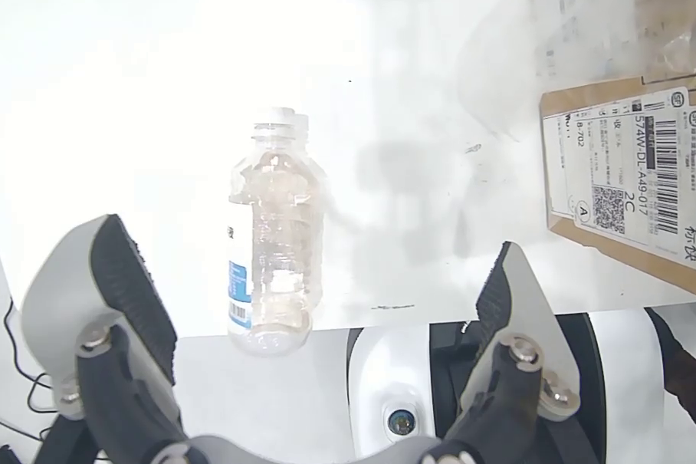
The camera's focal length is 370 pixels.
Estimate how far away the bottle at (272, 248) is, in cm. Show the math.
True span ≈ 18.8 cm
Edge pixels: (268, 354), (279, 108)
Span in pixels = √((279 - 268)² + (354 - 108)²) = 246 px
Depth = focal length × true span / span in pixels = 370 × 18.8 / 246 = 28.3 cm
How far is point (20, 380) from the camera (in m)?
1.106
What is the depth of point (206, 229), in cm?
31.4
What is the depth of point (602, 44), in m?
0.214
